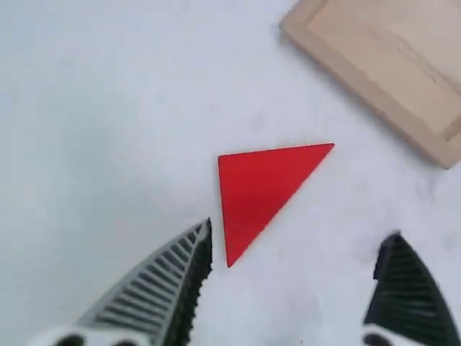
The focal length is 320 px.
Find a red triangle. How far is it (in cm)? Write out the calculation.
Location: (259, 190)
Opposite edges: (222, 155), (282, 206)
Apparent span = √((282 − 222)² + (206 − 155)²) = 79 px
Real span ≈ 4.7 cm
Distance from the camera = focal length × real span ÷ apparent span = 320 × 4.7 ÷ 79 = 19.0 cm
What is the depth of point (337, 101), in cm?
17.8
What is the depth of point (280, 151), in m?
0.186
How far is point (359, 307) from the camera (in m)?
0.182
